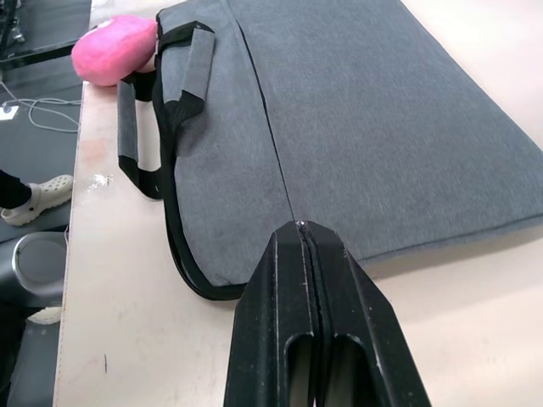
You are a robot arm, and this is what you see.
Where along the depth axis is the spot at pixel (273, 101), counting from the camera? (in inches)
10.2 inches
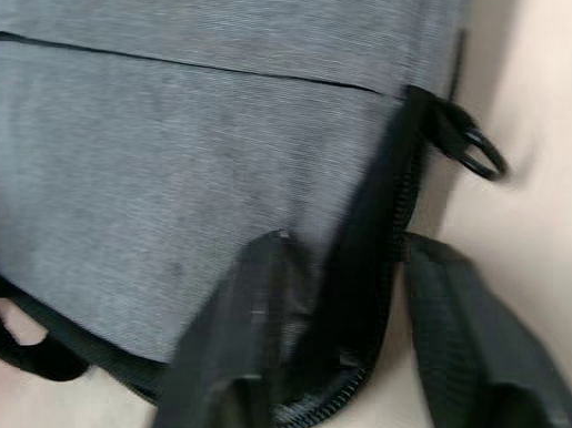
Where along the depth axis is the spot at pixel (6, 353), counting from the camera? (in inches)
5.6 inches
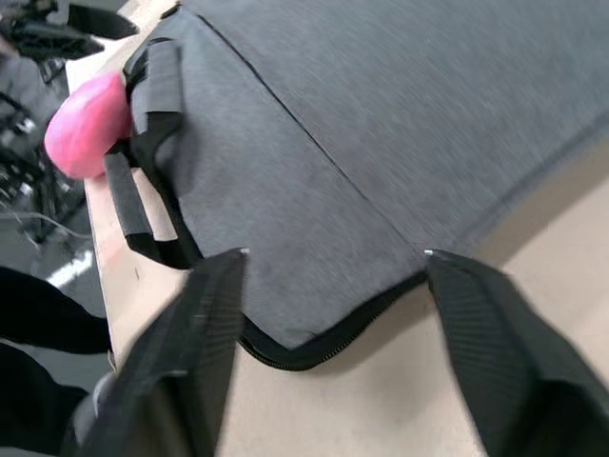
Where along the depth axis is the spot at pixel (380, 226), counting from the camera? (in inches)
5.3 inches
